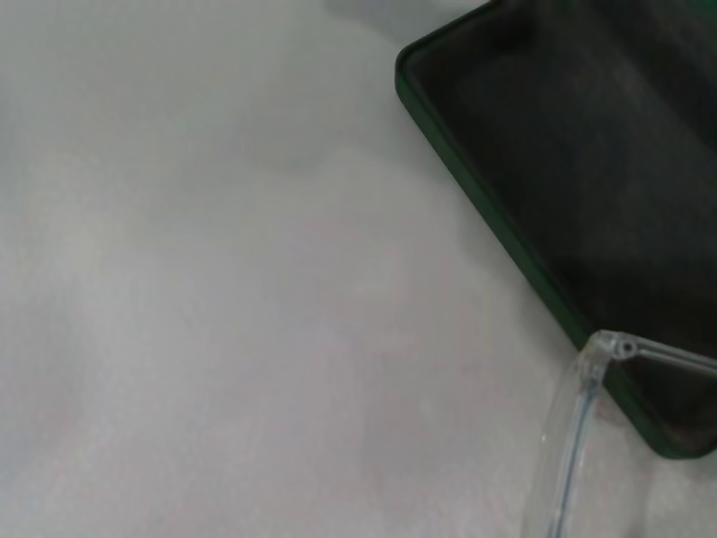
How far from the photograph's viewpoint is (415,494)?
0.211 meters

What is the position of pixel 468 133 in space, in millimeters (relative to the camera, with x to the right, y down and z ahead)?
(36, -48, 237)

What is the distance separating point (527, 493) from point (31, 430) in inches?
6.23

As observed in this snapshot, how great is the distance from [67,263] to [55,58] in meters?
0.087

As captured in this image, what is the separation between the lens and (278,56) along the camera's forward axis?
26.5cm

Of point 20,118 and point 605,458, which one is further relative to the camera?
point 20,118

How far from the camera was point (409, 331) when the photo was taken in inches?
8.96

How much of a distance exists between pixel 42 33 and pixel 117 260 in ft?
0.345

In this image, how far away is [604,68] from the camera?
244 mm

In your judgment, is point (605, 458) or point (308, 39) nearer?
point (605, 458)

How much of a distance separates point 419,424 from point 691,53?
160mm

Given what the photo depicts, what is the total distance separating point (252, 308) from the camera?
0.763 ft

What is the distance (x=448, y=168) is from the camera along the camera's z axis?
0.809ft

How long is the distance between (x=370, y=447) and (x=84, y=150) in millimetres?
151

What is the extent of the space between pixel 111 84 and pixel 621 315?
0.204 m

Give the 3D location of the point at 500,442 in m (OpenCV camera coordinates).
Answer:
(0.042, 0.054, 0.215)

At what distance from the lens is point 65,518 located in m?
0.212

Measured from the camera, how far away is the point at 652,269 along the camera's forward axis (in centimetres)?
21.9

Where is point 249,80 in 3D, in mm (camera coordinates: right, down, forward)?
(-45, -73, 262)

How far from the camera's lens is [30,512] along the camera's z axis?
0.697 ft
